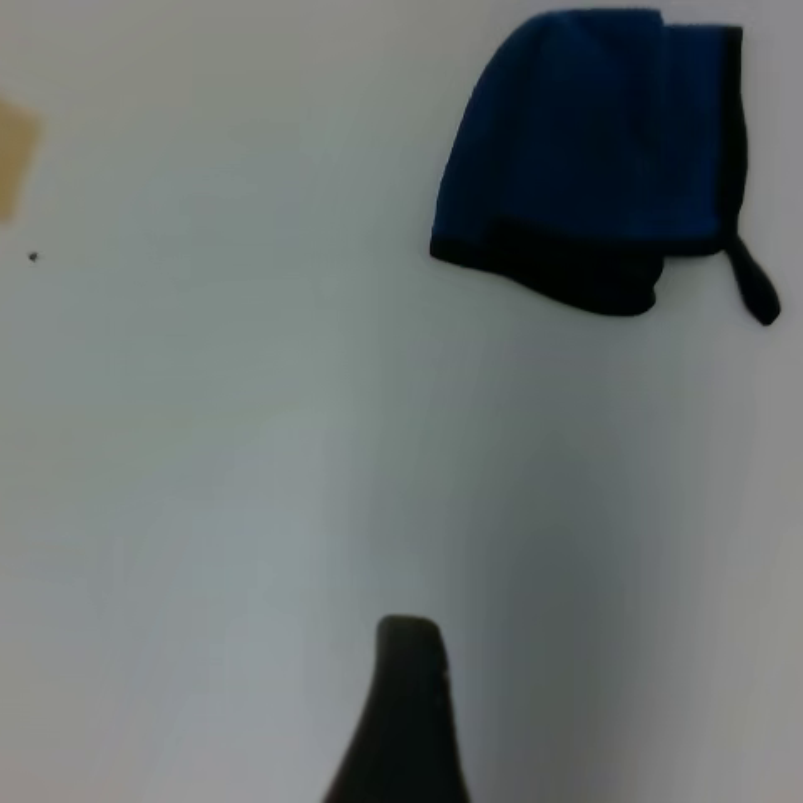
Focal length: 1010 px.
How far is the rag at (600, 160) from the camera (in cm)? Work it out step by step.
Real size: about 13.0 cm
Endpoints: (452, 151), (746, 169)
Apparent size = sqrt((746 - 452)^2 + (169 - 151)^2) = 295 px
Distance from the camera = focal length * real size / apparent size = 1010 * 13.0 / 295 = 44.5 cm
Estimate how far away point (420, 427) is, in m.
0.45
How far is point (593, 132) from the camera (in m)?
0.45
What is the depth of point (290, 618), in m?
0.45
